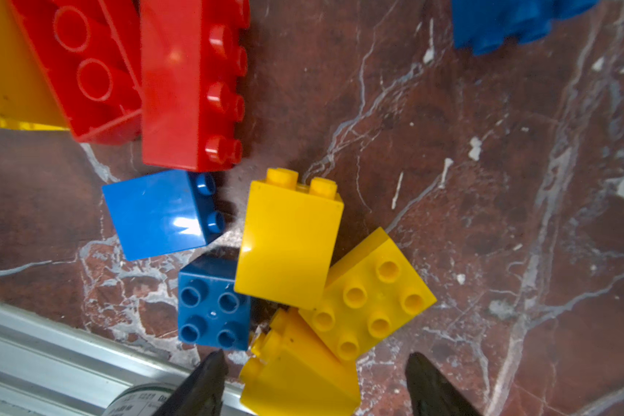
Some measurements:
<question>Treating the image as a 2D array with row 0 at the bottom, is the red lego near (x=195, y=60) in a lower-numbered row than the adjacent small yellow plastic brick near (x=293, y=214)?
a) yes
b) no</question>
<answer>b</answer>
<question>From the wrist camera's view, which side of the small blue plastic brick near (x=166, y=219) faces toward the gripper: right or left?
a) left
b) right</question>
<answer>b</answer>
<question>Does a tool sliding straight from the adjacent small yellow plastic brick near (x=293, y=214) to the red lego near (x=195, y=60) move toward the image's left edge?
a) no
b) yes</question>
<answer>b</answer>
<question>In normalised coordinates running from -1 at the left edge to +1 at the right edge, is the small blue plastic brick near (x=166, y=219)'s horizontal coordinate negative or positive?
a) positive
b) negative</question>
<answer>b</answer>
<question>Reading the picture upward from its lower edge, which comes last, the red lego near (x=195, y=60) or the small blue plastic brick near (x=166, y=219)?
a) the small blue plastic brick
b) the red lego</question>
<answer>b</answer>
